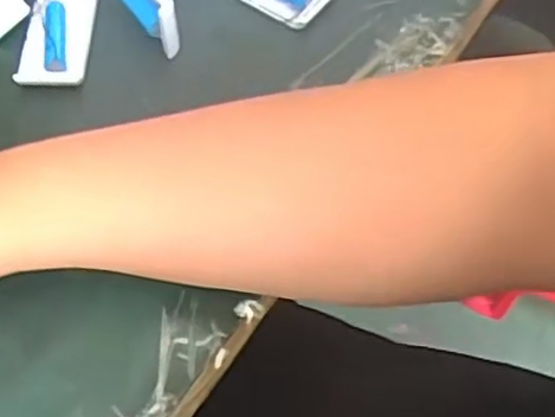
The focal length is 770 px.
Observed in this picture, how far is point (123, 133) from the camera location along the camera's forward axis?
0.364 meters

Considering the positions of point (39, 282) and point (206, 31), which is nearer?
point (39, 282)

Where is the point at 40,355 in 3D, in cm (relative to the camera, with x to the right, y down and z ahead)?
(-11.3, 7.0, 36.1)

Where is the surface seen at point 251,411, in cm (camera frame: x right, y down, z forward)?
(-2.0, 15.2, 58.4)

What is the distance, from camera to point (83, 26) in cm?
45.9

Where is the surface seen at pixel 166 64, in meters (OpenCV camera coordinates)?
(-0.068, -0.088, 0.462)

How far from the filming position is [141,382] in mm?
368

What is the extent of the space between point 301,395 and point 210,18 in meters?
0.282

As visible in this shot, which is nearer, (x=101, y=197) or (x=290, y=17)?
(x=101, y=197)

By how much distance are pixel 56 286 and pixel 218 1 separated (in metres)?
0.218

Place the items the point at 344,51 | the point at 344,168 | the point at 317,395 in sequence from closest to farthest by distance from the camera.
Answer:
the point at 344,168
the point at 344,51
the point at 317,395

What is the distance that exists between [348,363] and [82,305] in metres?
0.256

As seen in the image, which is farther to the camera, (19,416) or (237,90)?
(237,90)

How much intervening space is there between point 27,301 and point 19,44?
183mm

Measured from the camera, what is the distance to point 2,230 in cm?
34.8

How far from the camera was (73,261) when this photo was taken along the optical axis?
0.356 m

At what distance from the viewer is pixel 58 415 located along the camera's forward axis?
14.00 inches

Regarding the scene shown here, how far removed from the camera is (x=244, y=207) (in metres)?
0.347

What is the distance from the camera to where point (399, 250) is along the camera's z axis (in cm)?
35.0

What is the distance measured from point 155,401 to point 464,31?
11.32 inches

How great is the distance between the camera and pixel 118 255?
356 millimetres

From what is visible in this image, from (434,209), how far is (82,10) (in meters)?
0.256

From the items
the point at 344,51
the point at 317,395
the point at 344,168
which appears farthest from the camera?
the point at 317,395
